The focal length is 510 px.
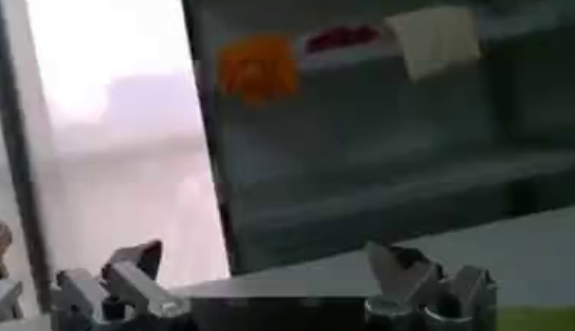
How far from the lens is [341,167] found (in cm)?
162.5

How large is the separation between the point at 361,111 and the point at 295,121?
213 mm

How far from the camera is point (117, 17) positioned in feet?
5.493

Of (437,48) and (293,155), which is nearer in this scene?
(437,48)

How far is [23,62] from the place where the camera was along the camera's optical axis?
65.36 inches

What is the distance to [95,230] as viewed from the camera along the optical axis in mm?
1774

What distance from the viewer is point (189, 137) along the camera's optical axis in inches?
69.28

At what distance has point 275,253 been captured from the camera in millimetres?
1606

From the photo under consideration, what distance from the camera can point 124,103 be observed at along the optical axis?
1720 millimetres

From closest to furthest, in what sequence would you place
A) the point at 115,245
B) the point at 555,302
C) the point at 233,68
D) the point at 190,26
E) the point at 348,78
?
1. the point at 555,302
2. the point at 233,68
3. the point at 190,26
4. the point at 348,78
5. the point at 115,245

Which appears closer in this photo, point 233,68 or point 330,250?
point 233,68

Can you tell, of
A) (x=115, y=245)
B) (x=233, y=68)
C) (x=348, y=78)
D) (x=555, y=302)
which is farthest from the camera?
(x=115, y=245)

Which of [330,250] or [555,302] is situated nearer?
[555,302]

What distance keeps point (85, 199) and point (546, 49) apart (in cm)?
152.4

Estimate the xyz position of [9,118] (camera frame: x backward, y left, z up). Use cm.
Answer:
(-167.6, 97.5, 16.2)

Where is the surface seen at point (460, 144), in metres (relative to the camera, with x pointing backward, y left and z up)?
(-1.678, -0.547, 0.069)

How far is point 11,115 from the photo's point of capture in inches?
66.03

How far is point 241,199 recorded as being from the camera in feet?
4.677

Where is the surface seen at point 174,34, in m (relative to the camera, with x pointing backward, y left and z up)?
(-1.701, 0.395, 0.455)

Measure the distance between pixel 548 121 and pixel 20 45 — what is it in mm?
1697

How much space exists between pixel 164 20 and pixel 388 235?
3.379 ft

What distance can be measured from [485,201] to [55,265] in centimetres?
148.0

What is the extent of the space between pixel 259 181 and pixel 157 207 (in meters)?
0.431
